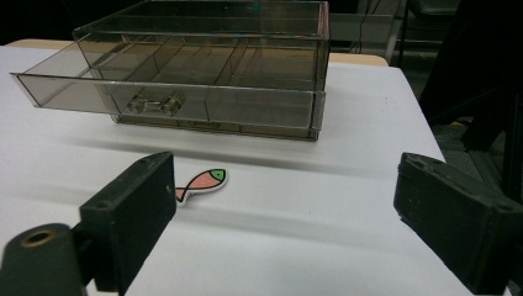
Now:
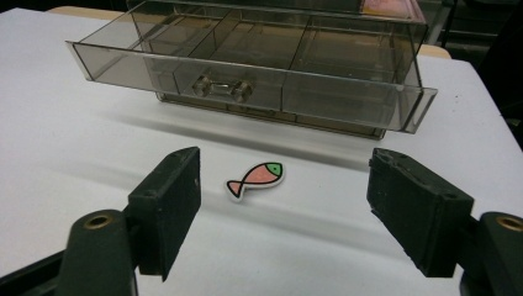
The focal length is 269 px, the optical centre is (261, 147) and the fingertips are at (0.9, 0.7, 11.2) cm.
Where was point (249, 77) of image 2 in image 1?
[177, 93]
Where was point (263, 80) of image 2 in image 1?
[191, 96]
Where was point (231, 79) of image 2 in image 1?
[162, 97]
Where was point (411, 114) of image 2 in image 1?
[312, 114]
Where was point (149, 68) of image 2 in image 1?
[102, 93]
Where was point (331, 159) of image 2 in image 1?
[271, 162]
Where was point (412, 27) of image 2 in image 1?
[322, 42]
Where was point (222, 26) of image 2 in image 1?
[163, 51]
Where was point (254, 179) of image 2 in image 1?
[197, 185]
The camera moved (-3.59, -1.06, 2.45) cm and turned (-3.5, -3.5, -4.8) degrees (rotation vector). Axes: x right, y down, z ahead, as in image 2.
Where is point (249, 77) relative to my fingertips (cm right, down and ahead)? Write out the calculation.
Same point in image 1: (177, 93)
Lens distortion: small
With the camera's turn undone = (177, 93) rotated by (3.5, 3.5, 4.8) degrees = (199, 71)
Parallax in x = 199 − 249 = -50 px
Pixels from centre = 199 − 261 = -62 px
Depth = (focal length × move right − pixels from centre × move ahead) / parallax = (269 × (-3.59) − (-62) × 2.45) / (-50) = (-965.71 − (-151.9)) / (-50) = -813.81 / (-50) = 16.3 cm
Right of the camera = (x − centre x) × depth / focal length = (249 − 261) × 16.3 / 269 = -0.7 cm
Down from the camera = (y − centre y) × depth / focal length = (77 − 147) × 16.3 / 269 = -4.2 cm
Offset = (right, down, depth) − fingertips = (-0.7, -4.2, 16.3) − (0.9, 0.7, 11.2) = (-1.6, -4.9, 5.1) cm
Would the fingertips close on that exact spot? no
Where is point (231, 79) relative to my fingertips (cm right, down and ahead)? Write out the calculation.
Same point in image 1: (162, 97)
Lens distortion: small
With the camera's turn undone = (162, 97) rotated by (3.5, 3.5, 4.8) degrees = (184, 74)
Parallax in x = 184 − 231 = -47 px
Pixels from centre = 184 − 261 = -77 px
Depth = (focal length × move right − pixels from centre × move ahead) / parallax = (269 × (-3.59) − (-77) × 2.45) / (-47) = (-965.71 − (-188.65)) / (-47) = -777.06 / (-47) = 16.5 cm
Right of the camera = (x − centre x) × depth / focal length = (231 − 261) × 16.5 / 269 = -1.8 cm
Down from the camera = (y − centre y) × depth / focal length = (79 − 147) × 16.5 / 269 = -4.2 cm
Offset = (right, down, depth) − fingertips = (-1.8, -4.2, 16.5) − (0.9, 0.7, 11.2) = (-2.7, -4.9, 5.3) cm
Would the fingertips close on that exact spot? no
